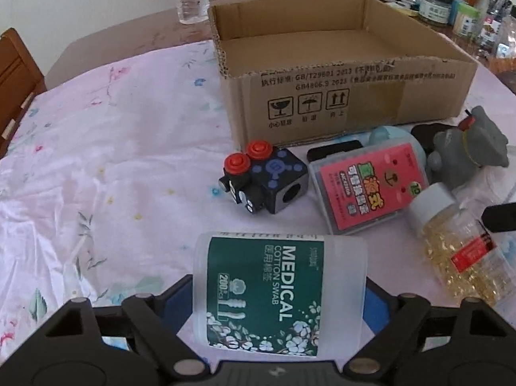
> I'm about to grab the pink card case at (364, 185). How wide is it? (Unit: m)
Around 0.052m.
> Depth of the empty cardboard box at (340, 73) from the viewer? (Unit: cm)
Around 20.5cm.
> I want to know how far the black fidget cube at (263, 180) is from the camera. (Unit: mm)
Around 199mm.
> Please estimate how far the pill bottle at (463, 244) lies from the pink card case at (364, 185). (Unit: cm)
Around 7.9cm.
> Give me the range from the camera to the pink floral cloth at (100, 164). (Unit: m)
Around 0.246m.
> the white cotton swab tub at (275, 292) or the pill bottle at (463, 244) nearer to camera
The white cotton swab tub.
